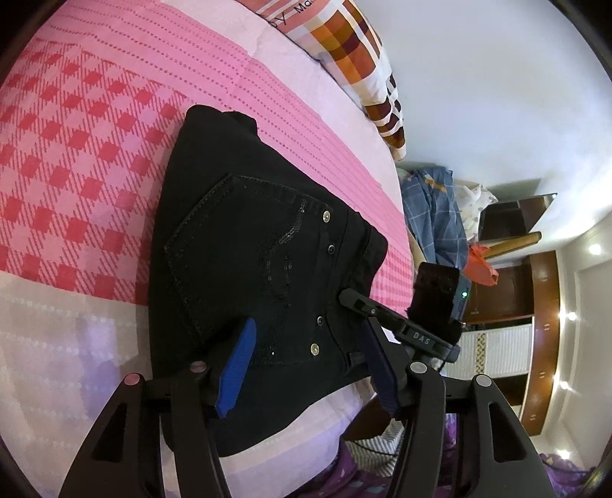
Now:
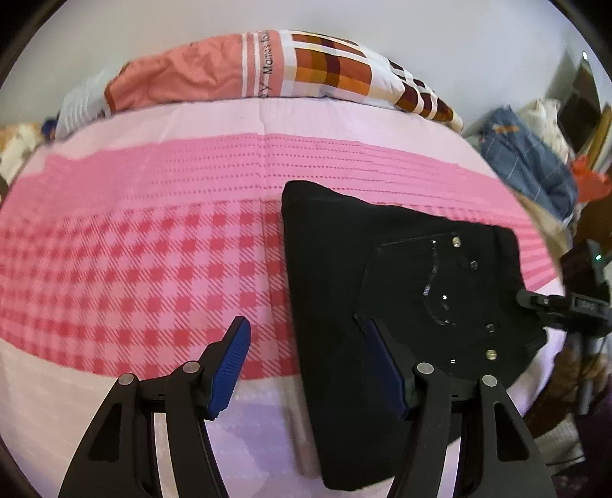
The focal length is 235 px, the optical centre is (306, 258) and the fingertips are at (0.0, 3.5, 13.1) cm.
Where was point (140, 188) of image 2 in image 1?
[112, 35]
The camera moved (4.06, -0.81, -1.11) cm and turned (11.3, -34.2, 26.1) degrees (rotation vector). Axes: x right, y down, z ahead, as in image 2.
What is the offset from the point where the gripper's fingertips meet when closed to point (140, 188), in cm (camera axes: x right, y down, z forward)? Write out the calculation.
Match in image 1: (112, 35)
Lens distortion: too large to triangulate
Depth ≈ 21.1 cm
Right of the camera ≈ -18.9 cm
Down from the camera ≈ -8.0 cm
From the fingertips = (right, down, depth) - fingertips = (-18.9, -8.0, 21.1) - (0.0, 3.5, 13.1) = (-18.9, -11.5, 8.0) cm
Between the fingers? no
